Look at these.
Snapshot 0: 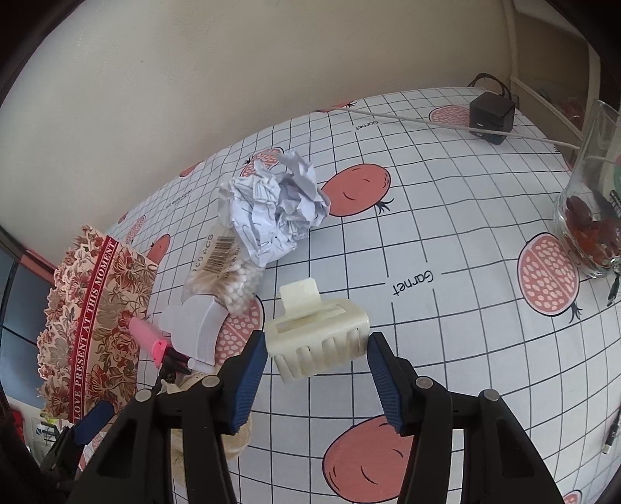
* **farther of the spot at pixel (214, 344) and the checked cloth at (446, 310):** The spot at pixel (214, 344).
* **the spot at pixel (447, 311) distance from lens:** 134 mm.
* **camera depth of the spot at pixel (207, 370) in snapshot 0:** 162 mm.
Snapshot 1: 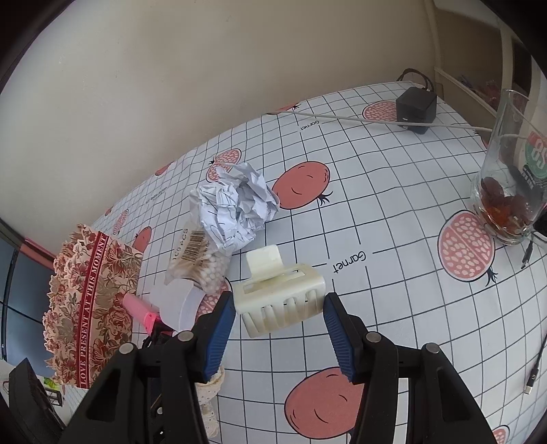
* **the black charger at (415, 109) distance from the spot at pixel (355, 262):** 193 mm.
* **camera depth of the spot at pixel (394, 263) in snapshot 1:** 150 mm.
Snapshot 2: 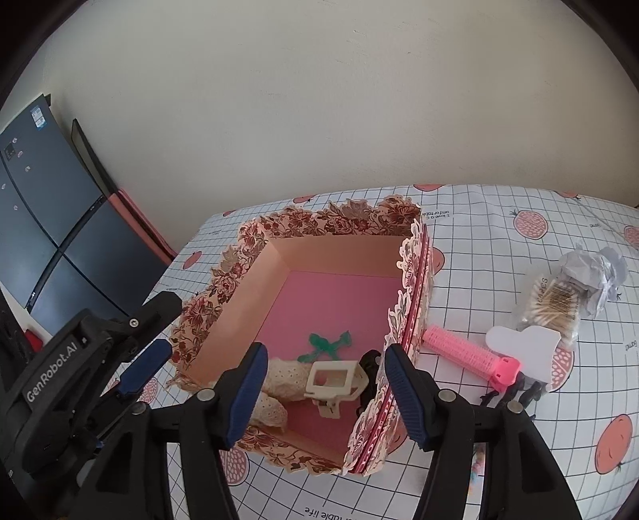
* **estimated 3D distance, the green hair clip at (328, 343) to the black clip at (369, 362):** 69 mm.
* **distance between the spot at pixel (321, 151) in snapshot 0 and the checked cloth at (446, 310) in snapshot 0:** 215 mm.
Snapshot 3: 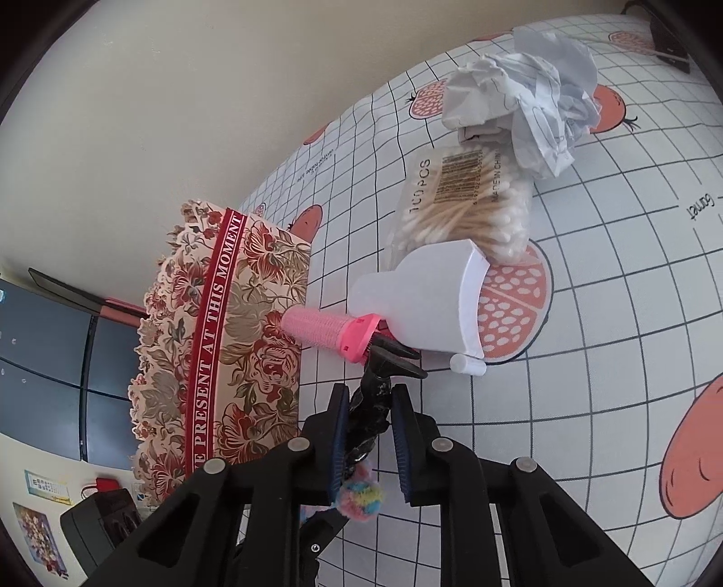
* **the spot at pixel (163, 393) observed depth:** 133 mm.
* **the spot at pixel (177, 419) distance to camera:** 135 mm.
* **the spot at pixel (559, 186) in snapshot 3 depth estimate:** 114 mm.
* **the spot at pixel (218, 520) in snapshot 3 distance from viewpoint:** 46 mm.
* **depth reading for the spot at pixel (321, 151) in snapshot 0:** 250 mm.
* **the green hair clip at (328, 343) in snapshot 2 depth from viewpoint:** 281 mm.
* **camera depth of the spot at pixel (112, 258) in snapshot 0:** 207 mm.
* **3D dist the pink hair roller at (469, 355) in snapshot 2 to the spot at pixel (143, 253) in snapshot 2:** 1645 mm.
